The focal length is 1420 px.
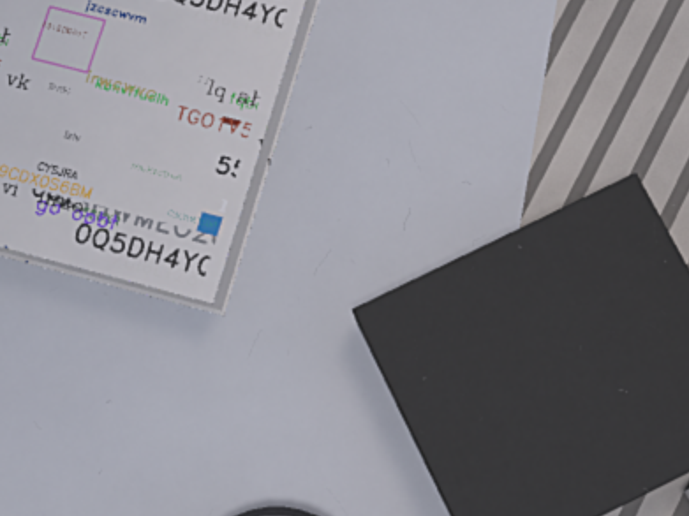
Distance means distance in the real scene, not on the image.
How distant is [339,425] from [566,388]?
109 mm

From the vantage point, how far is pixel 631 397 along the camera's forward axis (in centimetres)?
60.9

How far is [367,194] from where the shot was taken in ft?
2.216

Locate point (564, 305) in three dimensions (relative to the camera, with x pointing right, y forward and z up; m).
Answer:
(0.097, 0.619, -0.021)

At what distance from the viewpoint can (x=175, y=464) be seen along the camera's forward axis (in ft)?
2.148

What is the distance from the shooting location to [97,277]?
0.674 metres

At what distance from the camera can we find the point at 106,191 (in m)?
0.650

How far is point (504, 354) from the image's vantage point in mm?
617

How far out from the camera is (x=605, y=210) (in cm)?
62.7

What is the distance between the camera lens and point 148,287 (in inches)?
25.99

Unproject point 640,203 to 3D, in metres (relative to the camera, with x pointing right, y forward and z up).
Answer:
(0.132, 0.627, 0.024)
